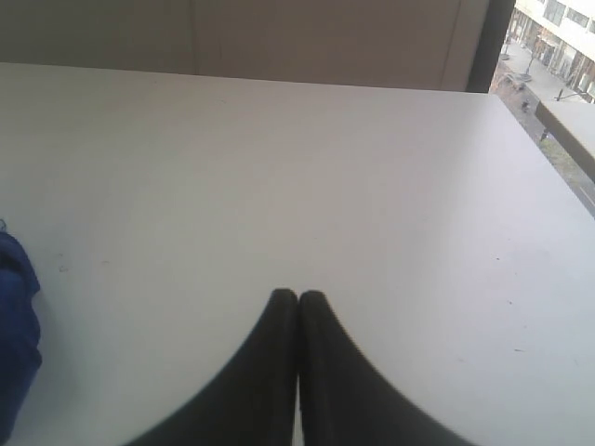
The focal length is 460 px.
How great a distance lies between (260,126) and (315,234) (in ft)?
0.744

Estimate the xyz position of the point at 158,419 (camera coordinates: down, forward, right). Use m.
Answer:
(0.122, 0.260, -0.077)

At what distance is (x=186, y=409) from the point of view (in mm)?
66

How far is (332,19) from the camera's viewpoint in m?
0.761

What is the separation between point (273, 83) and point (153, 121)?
216 mm

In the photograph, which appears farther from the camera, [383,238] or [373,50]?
[373,50]

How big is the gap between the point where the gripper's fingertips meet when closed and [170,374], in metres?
0.195

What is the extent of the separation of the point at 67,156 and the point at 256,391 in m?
0.500

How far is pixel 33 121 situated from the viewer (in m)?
0.572

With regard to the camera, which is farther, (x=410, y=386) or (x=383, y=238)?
(x=383, y=238)

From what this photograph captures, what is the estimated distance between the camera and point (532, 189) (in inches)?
19.00

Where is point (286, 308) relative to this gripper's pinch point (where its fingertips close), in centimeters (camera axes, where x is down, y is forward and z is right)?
(-0.8, -1.6, -0.2)

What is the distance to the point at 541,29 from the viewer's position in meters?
2.544

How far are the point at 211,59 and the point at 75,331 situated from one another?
1.872 ft

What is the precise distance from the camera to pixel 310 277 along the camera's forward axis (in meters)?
0.359

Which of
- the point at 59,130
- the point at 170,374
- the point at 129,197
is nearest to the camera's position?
the point at 170,374

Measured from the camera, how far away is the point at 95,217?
1.351ft

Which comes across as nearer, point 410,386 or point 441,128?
point 410,386

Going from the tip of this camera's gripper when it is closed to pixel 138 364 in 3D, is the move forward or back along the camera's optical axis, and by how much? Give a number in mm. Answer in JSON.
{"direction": "forward", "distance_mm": 169}

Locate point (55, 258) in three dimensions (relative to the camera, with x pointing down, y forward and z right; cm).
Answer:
(4.5, 36.6, -19.1)

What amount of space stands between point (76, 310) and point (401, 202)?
298 mm

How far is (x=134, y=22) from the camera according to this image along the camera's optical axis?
2.425 feet

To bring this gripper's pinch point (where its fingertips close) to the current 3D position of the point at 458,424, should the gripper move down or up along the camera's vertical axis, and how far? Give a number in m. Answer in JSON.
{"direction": "down", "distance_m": 0.095}

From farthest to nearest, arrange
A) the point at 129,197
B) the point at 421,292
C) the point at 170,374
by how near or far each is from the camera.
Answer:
the point at 129,197 → the point at 421,292 → the point at 170,374

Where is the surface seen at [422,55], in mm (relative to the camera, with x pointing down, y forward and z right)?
(-264, 826, 226)

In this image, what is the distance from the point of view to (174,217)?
416 mm

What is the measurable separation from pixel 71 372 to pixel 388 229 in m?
0.269
